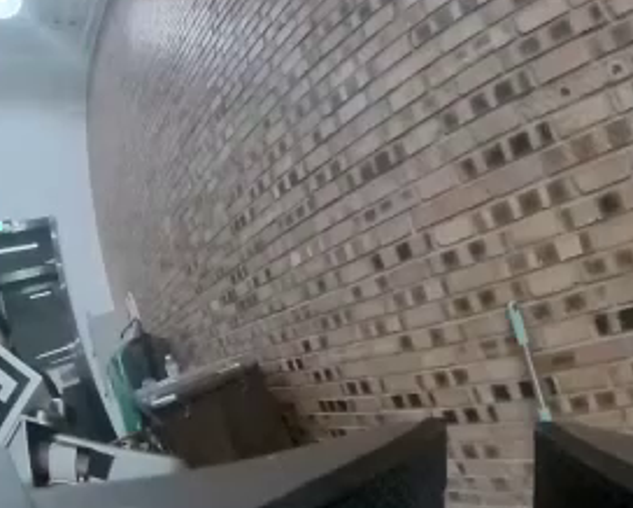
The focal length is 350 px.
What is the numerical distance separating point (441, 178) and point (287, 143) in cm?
63.0

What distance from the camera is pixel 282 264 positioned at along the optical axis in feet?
4.53

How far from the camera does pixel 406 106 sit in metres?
0.83

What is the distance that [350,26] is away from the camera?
0.95 metres

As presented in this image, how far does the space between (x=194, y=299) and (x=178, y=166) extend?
0.74 m

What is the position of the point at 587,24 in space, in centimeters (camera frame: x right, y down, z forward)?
(46.9, -46.5, 46.0)

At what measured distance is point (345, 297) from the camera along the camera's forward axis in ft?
3.72

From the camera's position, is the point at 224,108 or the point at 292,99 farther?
the point at 224,108

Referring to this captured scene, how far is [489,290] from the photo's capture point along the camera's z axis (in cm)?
73.2

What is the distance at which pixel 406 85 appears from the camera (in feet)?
2.71

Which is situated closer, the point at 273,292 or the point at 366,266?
the point at 366,266

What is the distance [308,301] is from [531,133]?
931 millimetres

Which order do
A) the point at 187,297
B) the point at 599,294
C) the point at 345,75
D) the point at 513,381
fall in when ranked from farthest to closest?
1. the point at 187,297
2. the point at 345,75
3. the point at 513,381
4. the point at 599,294

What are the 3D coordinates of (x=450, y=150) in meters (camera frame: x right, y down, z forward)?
(0.292, -0.244, 0.755)

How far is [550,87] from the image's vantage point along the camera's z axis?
1.791ft

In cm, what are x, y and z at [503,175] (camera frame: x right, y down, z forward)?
(38.2, -17.2, 65.9)

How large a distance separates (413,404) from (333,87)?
0.98 metres

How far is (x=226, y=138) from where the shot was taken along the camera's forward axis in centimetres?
158.3

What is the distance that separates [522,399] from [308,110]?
1052 millimetres

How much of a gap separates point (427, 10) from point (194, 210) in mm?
1550

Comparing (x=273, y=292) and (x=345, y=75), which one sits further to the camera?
(x=273, y=292)

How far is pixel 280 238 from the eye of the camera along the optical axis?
136.1 centimetres

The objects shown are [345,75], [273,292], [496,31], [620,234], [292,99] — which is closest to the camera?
[620,234]
